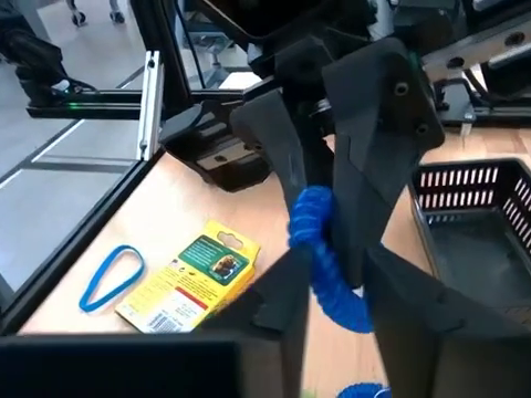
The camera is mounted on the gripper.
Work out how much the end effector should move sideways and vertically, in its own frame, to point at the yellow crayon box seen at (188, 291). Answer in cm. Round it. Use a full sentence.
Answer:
In the tool frame, pointing the fingers straight at the yellow crayon box seen at (188, 291) calls for a shift of 11 centimetres to the left and 13 centimetres down.
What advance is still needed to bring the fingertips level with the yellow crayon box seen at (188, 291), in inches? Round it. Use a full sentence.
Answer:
Moving straight along its axis, the tool tip reaches the level of the yellow crayon box seen at (188, 291) after 6 inches.
